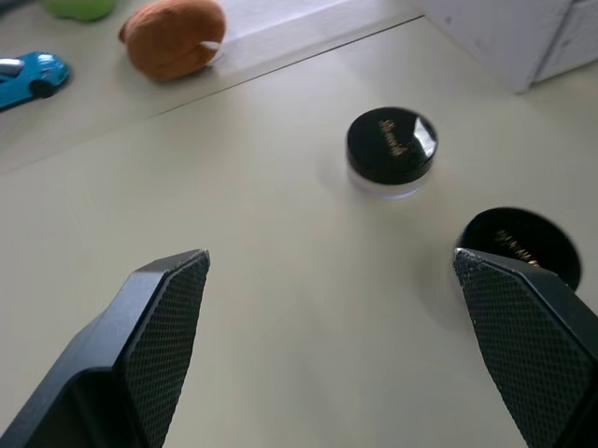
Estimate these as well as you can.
Prompt: What's the distance from my viewpoint to pixel [112, 320]? (in m) Leave out the unit.
Response: 0.06

Prompt: What distance is pixel [180, 87] from the camera at? (in m) Leave out the unit.
Response: 0.31

Prompt: Which one is more distant from the lens: pixel [309, 274] or pixel [504, 266]?
Response: pixel [309, 274]

Prompt: How far apart, point to point, are pixel [504, 266] and pixel [296, 131]? (in m) Leave out the unit.
Response: 0.20

